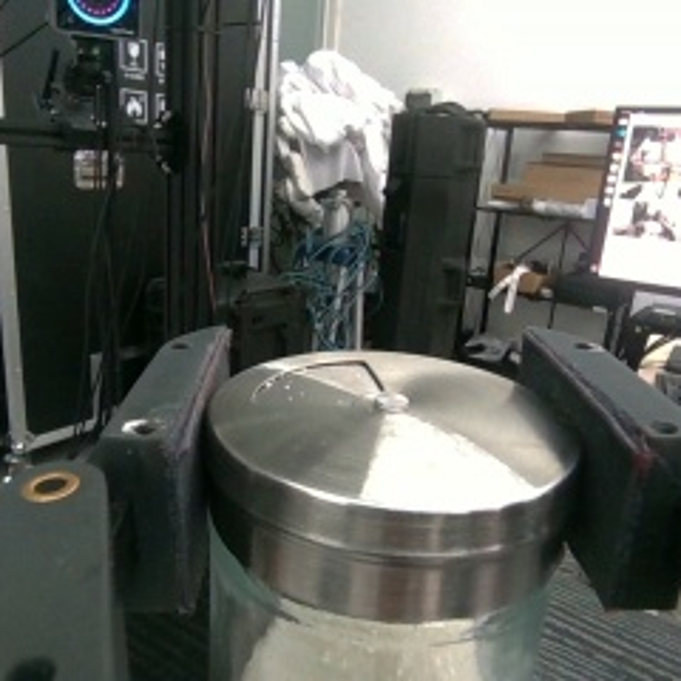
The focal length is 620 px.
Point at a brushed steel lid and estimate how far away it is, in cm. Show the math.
Position in the image: (390, 461)
Opposite edges: (211, 486), (568, 486)
Apparent size = 568 - 211 = 357 px
Actual size ≈ 4.4 cm
Depth = focal length * actual size / apparent size = 620 * 4.4 / 357 = 7.6 cm
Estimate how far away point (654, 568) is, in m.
0.074
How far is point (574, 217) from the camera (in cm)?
256.4
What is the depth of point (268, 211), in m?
2.422
